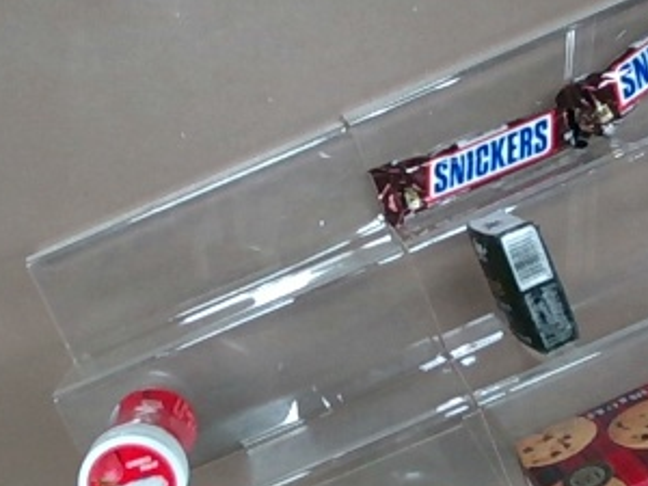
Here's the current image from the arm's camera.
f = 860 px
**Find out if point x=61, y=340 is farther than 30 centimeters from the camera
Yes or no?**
Yes.

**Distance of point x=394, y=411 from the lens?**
58 centimeters.

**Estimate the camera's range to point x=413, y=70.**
57 centimeters.

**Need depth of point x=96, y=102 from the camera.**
56 centimeters.

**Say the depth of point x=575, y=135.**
52 centimeters.

